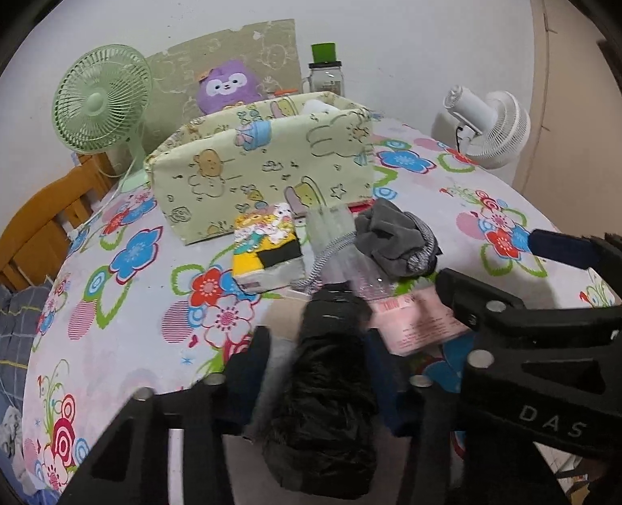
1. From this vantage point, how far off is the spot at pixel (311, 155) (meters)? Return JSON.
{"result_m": 0.188}
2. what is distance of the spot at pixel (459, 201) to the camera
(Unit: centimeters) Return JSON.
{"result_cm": 23.2}
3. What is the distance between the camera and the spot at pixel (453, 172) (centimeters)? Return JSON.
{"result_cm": 28.0}
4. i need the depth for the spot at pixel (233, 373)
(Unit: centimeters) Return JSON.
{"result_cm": 7.8}
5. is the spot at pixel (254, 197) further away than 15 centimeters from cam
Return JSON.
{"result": true}
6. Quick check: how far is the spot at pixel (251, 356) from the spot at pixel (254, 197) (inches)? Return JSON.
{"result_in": 5.8}
